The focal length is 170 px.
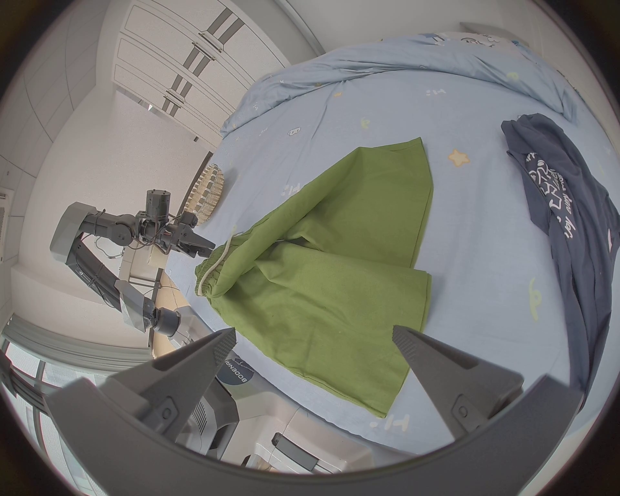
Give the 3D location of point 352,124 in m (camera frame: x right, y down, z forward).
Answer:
(0.103, -0.291, 0.331)

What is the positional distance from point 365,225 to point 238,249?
0.21m

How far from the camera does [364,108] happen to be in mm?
329

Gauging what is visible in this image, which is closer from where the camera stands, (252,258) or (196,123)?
(252,258)

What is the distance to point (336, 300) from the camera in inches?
7.63

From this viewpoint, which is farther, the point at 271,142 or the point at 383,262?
the point at 271,142

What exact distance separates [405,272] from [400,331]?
93mm

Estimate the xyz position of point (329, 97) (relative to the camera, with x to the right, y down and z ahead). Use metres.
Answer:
(0.066, -0.497, 0.430)

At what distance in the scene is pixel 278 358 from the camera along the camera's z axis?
236 millimetres

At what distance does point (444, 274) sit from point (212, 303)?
1.441ft

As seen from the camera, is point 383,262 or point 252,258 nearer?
point 383,262

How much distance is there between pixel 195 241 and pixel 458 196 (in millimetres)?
469

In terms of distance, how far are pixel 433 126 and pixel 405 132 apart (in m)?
0.06

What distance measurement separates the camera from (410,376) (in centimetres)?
15.2

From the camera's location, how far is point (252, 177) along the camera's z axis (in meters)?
0.48

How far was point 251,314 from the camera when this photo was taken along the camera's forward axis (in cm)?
28.5

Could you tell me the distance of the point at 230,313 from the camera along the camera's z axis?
30.6 centimetres

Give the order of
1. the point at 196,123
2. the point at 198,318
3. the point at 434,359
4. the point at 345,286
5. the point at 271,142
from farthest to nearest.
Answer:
the point at 196,123 → the point at 271,142 → the point at 198,318 → the point at 345,286 → the point at 434,359

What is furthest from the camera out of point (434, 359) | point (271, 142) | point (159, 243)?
point (271, 142)

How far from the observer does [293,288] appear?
0.24 meters

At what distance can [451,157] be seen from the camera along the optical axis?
0.637 ft

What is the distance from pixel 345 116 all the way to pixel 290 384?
59.3cm

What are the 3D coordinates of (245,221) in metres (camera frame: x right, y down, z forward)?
(-0.168, -0.070, 0.422)
